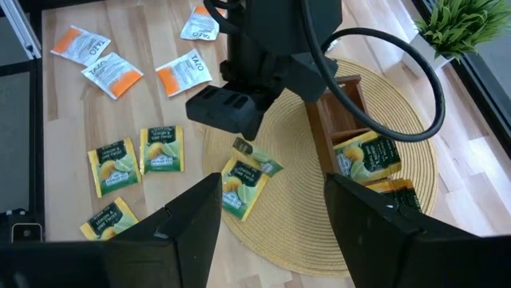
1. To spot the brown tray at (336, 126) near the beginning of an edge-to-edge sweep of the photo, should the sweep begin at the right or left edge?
right
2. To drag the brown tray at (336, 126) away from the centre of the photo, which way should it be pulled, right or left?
right
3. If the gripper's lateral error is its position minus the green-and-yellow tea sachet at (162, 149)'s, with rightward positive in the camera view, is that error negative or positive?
positive
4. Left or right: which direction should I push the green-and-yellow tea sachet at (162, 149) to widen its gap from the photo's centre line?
left
